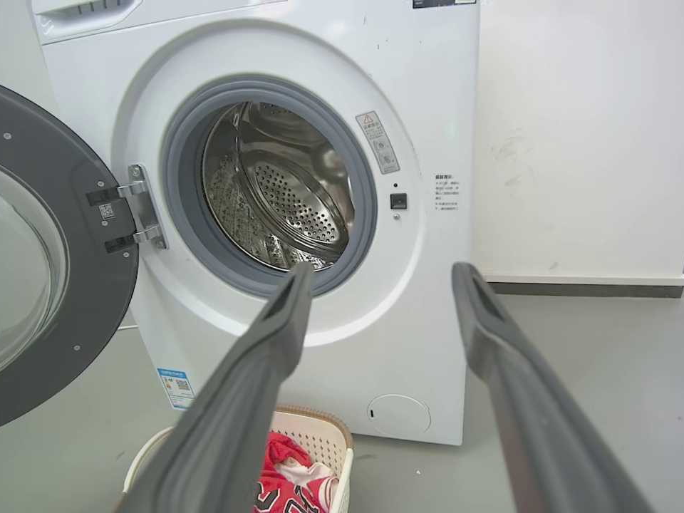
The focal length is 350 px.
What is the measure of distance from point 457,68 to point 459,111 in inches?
1.77

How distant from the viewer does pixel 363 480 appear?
2.024 feet

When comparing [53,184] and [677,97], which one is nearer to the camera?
[53,184]

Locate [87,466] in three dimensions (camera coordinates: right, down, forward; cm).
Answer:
(-50.7, 41.8, 72.5)

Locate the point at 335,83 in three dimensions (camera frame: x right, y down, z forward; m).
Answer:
(-0.008, -0.216, 0.434)

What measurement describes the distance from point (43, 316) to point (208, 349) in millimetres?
249

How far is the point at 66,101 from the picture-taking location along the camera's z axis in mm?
531

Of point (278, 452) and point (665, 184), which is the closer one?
point (278, 452)

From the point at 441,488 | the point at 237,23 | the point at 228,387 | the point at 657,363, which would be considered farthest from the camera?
the point at 657,363

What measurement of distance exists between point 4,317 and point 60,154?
22.5 centimetres

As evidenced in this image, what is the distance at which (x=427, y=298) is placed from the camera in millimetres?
503

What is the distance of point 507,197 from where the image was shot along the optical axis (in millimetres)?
969

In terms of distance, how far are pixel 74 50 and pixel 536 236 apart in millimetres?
1092

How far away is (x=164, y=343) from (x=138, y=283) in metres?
0.130

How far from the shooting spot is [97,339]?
569 mm

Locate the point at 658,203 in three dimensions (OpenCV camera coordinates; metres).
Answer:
(0.866, -0.146, 0.859)

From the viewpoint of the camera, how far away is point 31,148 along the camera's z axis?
1.522 ft

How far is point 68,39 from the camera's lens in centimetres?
49.3

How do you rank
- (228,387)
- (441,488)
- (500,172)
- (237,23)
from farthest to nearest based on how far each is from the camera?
(500,172) → (441,488) → (237,23) → (228,387)

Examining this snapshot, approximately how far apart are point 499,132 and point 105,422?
1204mm

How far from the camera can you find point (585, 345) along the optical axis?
0.832m

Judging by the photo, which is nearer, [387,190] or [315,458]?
[387,190]

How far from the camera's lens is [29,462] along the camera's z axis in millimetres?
750
